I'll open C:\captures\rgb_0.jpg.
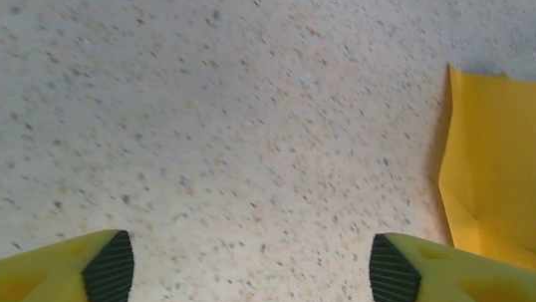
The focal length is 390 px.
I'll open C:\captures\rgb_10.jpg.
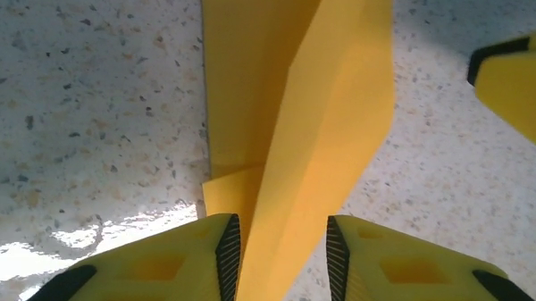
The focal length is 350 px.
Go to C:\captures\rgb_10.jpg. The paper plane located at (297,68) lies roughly 67mm from the fingertips.
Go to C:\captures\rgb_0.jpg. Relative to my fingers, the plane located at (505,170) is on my right.
